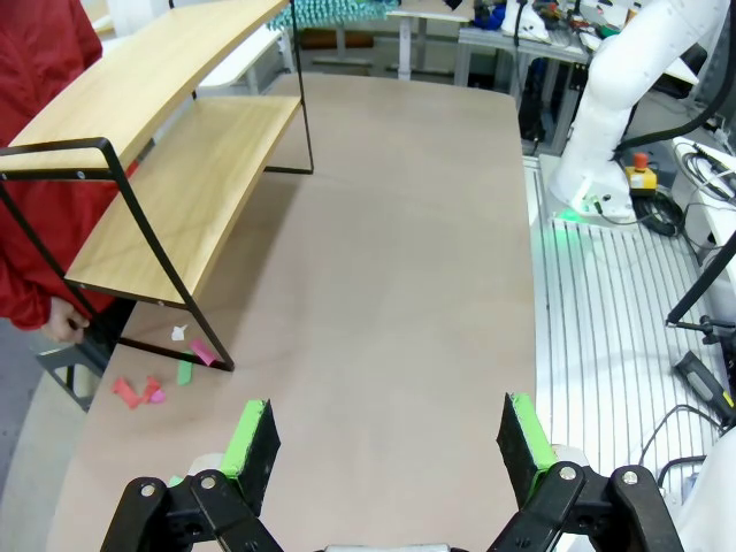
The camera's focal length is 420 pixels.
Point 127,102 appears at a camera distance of 30.3 cm.
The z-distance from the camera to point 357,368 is 52.7 cm.
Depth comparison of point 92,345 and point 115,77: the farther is point 92,345.
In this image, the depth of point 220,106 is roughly 61.5 cm.
